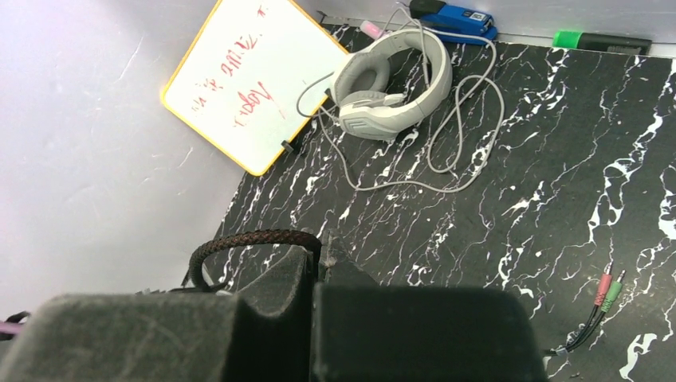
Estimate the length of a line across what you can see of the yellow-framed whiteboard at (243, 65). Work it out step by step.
Physical size ~ 23.7 cm
Endpoints: (199, 31), (295, 105)
Size in pixels = sqrt((295 - 199)**2 + (105 - 31)**2) = 121 px
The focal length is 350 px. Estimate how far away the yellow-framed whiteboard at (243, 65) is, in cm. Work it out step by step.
Depth = focal length * physical size / size in pixels = 350 * 23.7 / 121 = 68.6 cm
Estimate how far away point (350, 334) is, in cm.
3.1
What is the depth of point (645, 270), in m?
0.347
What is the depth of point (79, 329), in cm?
3.1
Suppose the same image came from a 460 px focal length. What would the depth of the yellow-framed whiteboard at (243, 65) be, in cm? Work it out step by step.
Depth = focal length * physical size / size in pixels = 460 * 23.7 / 121 = 90.1 cm
